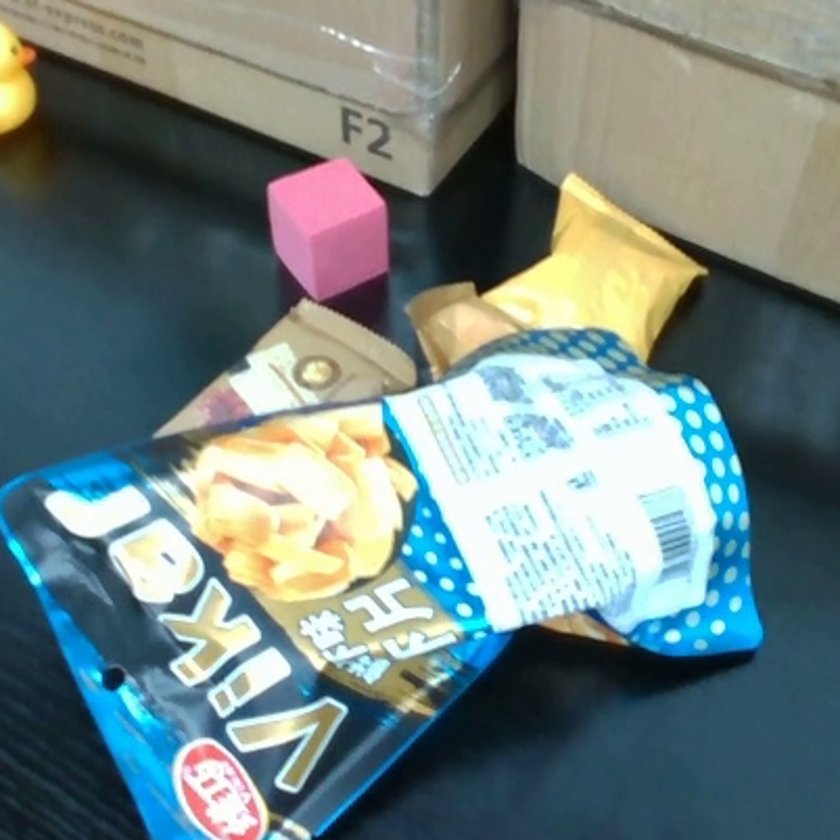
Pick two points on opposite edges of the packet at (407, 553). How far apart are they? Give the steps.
True span ≈ 23.0 cm
Edges: (92, 709), (714, 403)
Span in the image = √((714 - 92)² + (709 - 403)²) = 693 px
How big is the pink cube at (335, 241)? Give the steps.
True span ≈ 5.1 cm
Edges: (309, 170), (352, 287)
Span in the image = √((352 - 309)² + (287 - 170)²) = 125 px
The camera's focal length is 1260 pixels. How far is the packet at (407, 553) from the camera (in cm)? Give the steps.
Distance from the camera = focal length · true span / span in the image = 1260 · 23.0 / 693 = 41.8 cm
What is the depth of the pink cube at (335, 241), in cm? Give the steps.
Distance from the camera = focal length · true span / span in the image = 1260 · 5.1 / 125 = 51.4 cm
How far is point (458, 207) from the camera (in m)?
0.577
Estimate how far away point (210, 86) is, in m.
0.591
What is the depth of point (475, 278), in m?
0.551
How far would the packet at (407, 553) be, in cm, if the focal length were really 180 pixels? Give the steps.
Distance from the camera = focal length · true span / span in the image = 180 · 23.0 / 693 = 6.0 cm
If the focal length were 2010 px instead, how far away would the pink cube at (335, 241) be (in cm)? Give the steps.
Distance from the camera = focal length · true span / span in the image = 2010 · 5.1 / 125 = 82.0 cm
